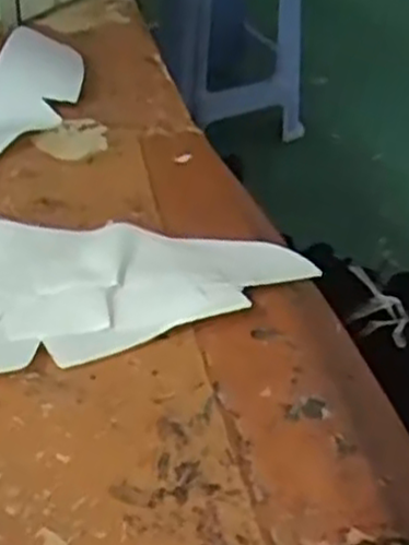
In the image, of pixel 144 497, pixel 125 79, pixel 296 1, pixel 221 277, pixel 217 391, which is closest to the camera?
pixel 144 497

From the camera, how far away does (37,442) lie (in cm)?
38.5

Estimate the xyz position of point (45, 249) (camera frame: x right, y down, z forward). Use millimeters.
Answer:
(-91, -13, 477)

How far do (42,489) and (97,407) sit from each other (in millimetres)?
52

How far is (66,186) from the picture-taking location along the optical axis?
21.00 inches

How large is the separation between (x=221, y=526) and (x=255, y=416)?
6.2 centimetres

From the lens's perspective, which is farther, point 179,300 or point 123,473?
point 179,300

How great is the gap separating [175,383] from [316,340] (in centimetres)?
8.5

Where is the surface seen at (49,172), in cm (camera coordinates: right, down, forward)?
(-10.0, -6.5, 54.2)

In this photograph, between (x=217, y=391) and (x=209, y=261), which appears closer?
(x=217, y=391)

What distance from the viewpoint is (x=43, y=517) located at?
13.96 inches

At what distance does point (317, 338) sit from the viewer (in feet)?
1.471

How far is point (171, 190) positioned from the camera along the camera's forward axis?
0.536 m

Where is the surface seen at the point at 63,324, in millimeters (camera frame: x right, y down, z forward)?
(-73, 28, 432)

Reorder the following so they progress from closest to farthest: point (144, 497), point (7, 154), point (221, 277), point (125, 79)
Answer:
point (144, 497), point (221, 277), point (7, 154), point (125, 79)

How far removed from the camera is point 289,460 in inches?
14.76

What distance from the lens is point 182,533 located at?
0.349 meters

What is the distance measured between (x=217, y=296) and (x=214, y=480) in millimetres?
110

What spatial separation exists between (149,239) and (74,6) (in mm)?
349

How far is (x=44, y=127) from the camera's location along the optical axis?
1.934ft

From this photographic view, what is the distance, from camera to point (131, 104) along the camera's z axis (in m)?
0.627

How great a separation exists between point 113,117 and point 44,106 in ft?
0.165

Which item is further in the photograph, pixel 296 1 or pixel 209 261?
pixel 296 1
